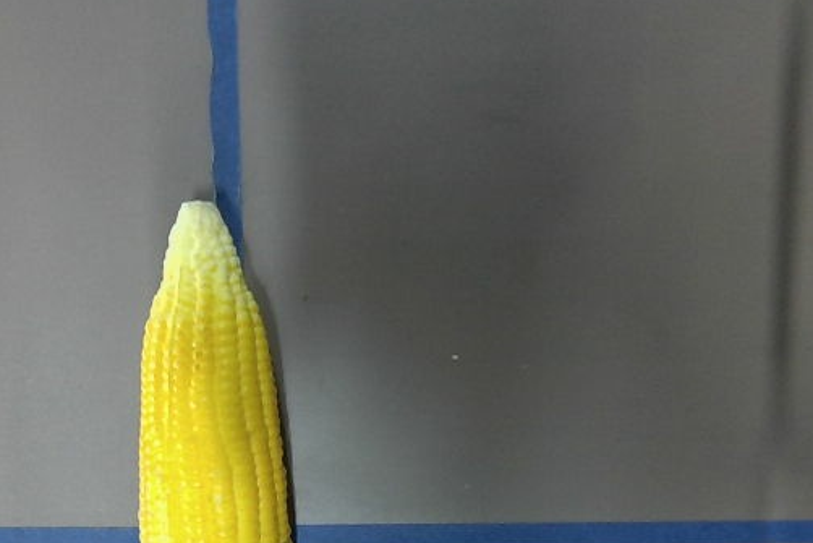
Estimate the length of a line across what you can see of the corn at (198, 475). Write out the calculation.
Actual size ≈ 4.6 cm
Endpoints: (141, 479), (284, 471)
Apparent size = √((284 - 141)² + (479 - 471)²) = 143 px
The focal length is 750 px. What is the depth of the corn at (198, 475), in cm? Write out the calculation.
Depth = focal length × actual size / apparent size = 750 × 4.6 / 143 = 24.1 cm
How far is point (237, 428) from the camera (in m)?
0.237
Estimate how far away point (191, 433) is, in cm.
23.5
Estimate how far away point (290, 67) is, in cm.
25.8
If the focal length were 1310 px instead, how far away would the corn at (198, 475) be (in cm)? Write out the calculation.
Depth = focal length × actual size / apparent size = 1310 × 4.6 / 143 = 42.1 cm
